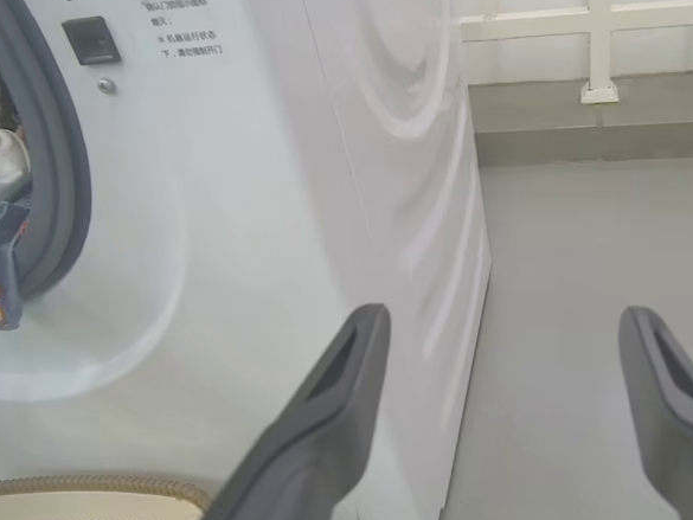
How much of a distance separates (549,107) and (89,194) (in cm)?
89.1

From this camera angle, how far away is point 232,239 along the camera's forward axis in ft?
1.095

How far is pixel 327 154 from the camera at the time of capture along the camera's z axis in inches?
12.56

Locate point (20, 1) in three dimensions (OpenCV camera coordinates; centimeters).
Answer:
(-15.0, -12.1, 31.3)

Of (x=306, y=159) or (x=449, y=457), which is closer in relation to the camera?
(x=306, y=159)

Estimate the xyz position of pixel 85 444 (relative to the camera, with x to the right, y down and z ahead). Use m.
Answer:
(-0.202, 0.147, 0.512)

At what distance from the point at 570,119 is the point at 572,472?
2.245 ft

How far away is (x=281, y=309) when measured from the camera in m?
0.355

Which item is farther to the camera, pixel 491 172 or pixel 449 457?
pixel 491 172

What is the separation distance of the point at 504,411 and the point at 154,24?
19.49 inches

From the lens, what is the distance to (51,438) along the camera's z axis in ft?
1.709

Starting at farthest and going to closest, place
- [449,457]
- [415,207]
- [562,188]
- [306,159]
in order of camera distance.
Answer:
[562,188] > [449,457] > [415,207] > [306,159]

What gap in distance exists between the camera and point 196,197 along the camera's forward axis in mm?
325

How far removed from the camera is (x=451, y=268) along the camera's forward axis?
56.8cm

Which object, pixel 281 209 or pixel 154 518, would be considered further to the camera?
pixel 154 518

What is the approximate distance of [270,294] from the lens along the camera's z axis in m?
0.350

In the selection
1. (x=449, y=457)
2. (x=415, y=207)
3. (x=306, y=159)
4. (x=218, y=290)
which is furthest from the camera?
(x=449, y=457)

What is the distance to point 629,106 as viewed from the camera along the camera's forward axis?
99.5 cm

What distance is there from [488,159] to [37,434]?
805 millimetres

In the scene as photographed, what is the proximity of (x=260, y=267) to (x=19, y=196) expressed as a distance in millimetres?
227

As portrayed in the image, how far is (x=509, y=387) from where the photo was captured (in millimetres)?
632

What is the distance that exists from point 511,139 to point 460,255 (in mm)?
499

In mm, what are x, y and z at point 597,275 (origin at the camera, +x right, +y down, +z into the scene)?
(341, 20, 750)
